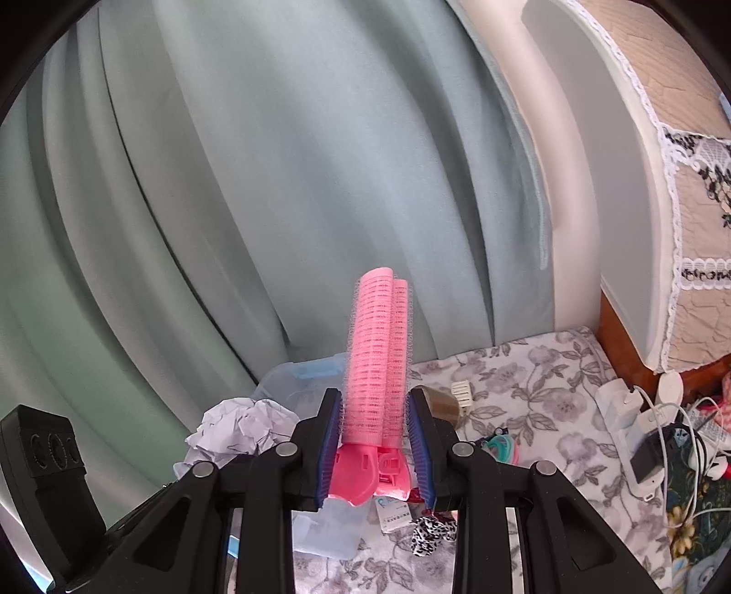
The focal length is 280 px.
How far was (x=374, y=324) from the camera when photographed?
12.0 cm

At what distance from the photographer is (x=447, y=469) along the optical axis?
0.070 m

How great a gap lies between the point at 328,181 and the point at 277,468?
0.355 meters

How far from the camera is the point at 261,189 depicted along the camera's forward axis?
339 mm

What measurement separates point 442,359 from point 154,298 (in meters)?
0.533

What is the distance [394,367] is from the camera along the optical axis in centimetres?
11.3

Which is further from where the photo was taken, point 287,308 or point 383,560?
point 287,308

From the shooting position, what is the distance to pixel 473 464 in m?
0.067

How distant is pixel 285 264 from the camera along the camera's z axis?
0.413 metres

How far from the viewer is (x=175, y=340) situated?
1.295 feet

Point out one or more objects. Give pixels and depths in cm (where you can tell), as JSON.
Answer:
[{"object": "lace-edged cover", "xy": [698, 229]}, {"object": "grey floral bedspread", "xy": [524, 393], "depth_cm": 39.7}, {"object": "padded headboard", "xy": [640, 191]}]

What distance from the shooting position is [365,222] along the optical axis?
1.222 feet

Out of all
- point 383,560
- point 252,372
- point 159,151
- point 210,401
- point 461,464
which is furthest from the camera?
point 252,372

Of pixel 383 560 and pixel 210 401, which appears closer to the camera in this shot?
pixel 383 560

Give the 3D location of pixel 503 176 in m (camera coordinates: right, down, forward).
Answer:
(0.168, -0.185, 0.293)

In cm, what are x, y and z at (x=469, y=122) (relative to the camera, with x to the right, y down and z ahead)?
(11.6, -23.2, 25.1)

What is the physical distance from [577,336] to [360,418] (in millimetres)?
504

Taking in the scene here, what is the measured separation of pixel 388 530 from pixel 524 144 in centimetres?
51.0
